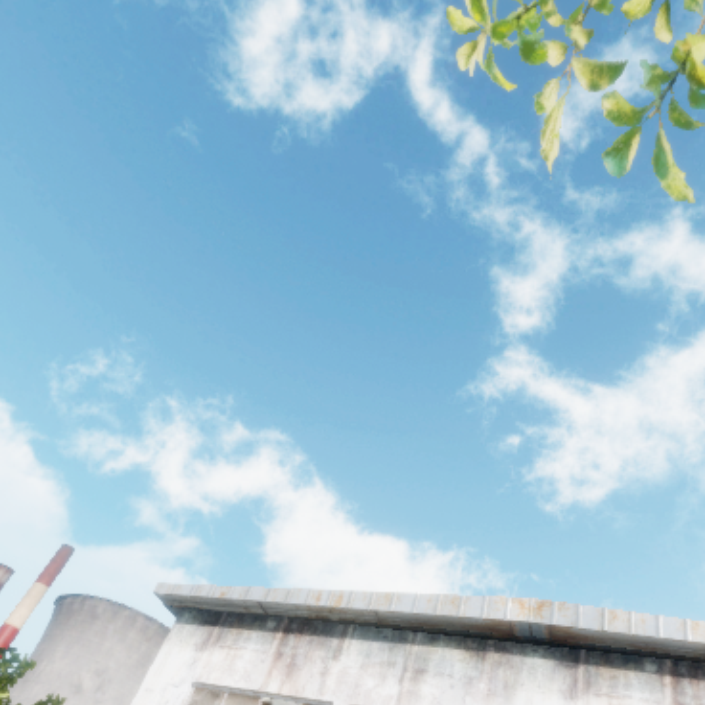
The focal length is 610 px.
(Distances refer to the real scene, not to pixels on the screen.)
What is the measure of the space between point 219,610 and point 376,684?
197 inches

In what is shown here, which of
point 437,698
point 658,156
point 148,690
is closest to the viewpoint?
point 658,156

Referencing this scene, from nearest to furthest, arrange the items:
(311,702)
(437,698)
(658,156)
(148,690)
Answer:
(658,156) < (437,698) < (311,702) < (148,690)

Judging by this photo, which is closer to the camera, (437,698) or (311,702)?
(437,698)

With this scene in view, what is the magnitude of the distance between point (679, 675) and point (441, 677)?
5.02 meters

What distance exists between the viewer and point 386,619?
45.3 feet

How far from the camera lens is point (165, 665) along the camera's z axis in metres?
14.8

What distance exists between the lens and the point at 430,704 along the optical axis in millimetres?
12039

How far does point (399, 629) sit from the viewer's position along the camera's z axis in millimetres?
13913

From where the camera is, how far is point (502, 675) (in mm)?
12057

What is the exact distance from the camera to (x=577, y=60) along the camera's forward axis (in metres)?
2.25

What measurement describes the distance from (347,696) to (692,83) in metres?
13.8

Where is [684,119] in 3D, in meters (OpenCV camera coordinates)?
(1.14, -0.77, 2.10)

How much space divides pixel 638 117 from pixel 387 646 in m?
13.6

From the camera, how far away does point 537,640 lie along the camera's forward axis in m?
12.6

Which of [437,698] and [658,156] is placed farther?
[437,698]

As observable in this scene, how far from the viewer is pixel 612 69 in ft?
7.21

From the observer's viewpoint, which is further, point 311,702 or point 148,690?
point 148,690

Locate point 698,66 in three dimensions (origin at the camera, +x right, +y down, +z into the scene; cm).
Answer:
(114, -91, 204)

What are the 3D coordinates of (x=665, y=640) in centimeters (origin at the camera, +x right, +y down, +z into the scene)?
(650, 594, 1112)

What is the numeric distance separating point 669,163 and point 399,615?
13283mm

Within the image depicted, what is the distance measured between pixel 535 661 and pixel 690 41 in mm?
13026

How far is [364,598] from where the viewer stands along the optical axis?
45.8ft
